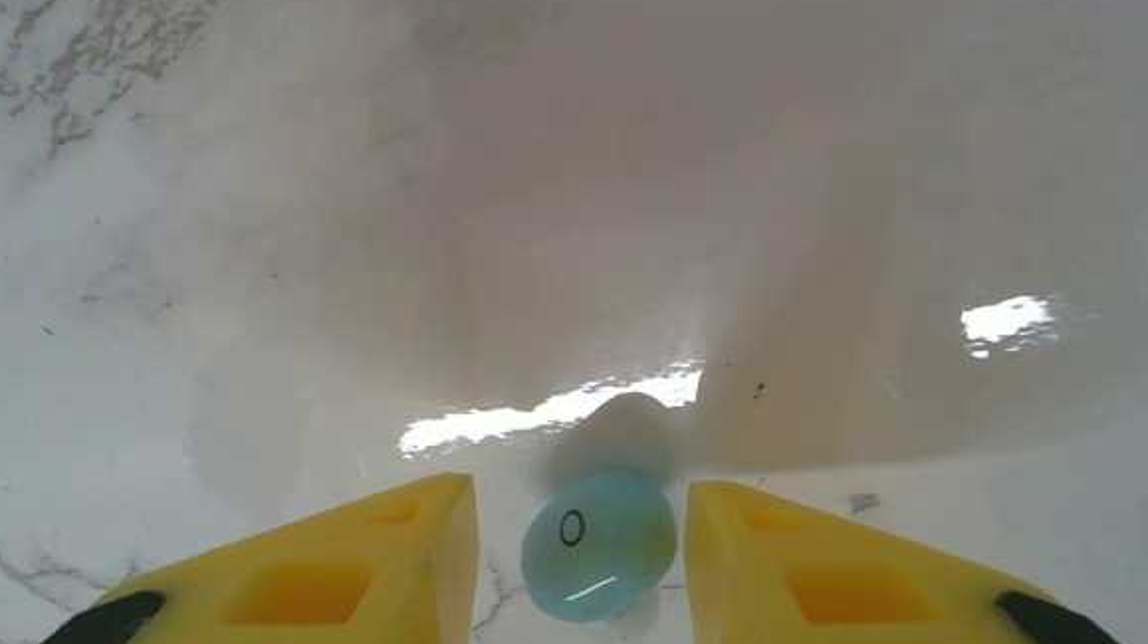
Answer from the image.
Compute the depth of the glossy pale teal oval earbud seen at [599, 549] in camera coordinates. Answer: 0.09 m
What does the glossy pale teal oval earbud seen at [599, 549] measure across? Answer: 0.02 m
